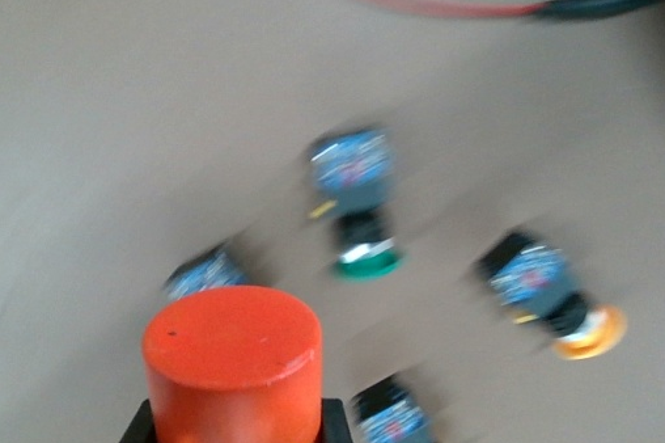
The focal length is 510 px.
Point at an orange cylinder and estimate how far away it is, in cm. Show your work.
Pixel: (232, 353)
Opposite edges: (153, 414), (320, 414)
Apparent span = 320 - 153 = 167 px
Actual span ≈ 4.2 cm
Depth = focal length * actual span / apparent span = 510 * 4.2 / 167 = 12.8 cm
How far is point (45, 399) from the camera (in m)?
0.34
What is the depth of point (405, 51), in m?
0.27
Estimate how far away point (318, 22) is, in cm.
26.3
